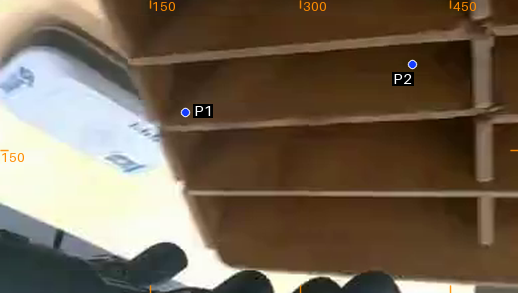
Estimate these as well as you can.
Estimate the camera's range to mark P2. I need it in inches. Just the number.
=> 6.7
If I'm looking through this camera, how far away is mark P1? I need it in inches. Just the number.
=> 7.3
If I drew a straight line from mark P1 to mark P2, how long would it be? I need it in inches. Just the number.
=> 2.8
